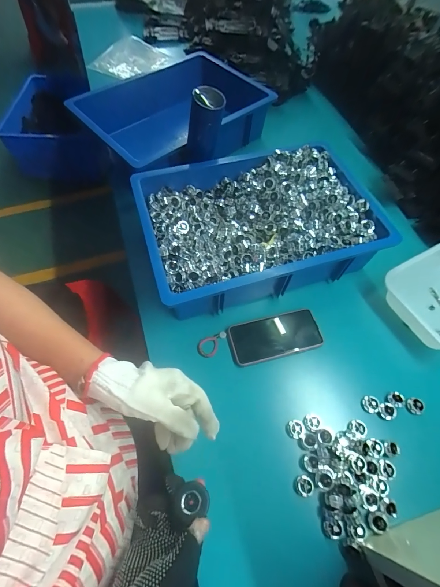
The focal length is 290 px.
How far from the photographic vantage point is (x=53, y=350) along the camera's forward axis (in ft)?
1.064

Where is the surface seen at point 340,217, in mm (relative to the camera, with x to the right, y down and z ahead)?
(241, -151, 581)

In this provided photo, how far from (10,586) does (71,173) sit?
207.1cm

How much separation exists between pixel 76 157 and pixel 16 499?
195.7cm

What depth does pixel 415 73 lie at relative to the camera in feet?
2.902

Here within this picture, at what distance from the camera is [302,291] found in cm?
62.6

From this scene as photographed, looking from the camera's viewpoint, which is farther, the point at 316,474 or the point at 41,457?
the point at 316,474

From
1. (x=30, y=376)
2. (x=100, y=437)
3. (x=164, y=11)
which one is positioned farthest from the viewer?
(x=164, y=11)

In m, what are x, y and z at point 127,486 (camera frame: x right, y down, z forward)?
(-0.106, 0.223, 0.335)

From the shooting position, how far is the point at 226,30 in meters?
1.078

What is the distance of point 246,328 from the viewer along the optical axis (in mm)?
562

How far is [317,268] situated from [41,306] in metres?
0.514

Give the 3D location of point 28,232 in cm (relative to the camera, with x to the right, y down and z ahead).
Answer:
(-119.7, -38.2, 180.9)

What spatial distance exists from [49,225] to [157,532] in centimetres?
196.7

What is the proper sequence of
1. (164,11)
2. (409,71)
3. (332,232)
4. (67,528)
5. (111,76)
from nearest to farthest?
(67,528) → (332,232) → (409,71) → (111,76) → (164,11)

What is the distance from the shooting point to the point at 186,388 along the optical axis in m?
0.347

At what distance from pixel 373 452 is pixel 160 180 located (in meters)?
0.645

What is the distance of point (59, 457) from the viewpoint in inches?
10.41

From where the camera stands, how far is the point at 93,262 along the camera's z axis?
59.34 inches

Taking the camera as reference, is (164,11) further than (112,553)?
Yes

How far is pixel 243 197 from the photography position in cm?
65.5

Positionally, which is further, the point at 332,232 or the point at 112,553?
the point at 332,232

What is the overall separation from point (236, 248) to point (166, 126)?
63.0 centimetres
